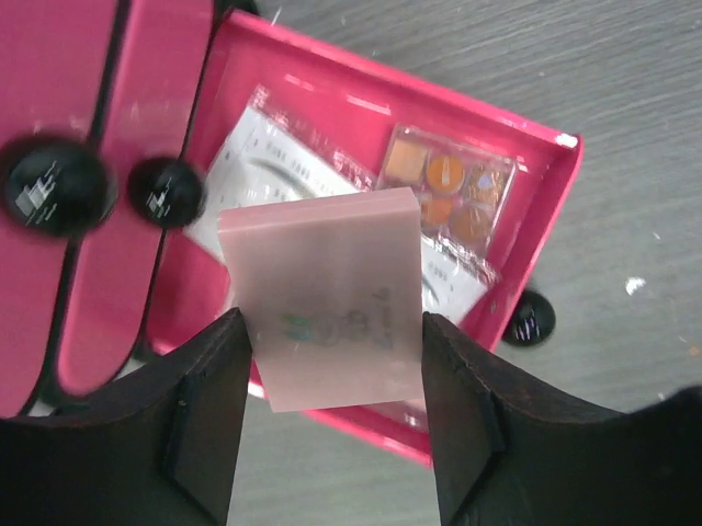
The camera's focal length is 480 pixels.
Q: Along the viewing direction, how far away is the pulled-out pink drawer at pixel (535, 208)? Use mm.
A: The pulled-out pink drawer at pixel (535, 208) sits about 233 mm away.
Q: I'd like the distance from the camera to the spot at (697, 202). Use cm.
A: It's roughly 24.1 cm from the lens.
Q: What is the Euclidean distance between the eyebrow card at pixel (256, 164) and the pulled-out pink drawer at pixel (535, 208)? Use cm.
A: The distance is about 14.2 cm.
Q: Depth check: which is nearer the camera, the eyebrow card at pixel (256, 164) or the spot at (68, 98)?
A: the spot at (68, 98)
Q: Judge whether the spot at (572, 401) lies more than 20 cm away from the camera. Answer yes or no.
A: no
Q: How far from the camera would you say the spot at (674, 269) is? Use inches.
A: Roughly 9.7 in.
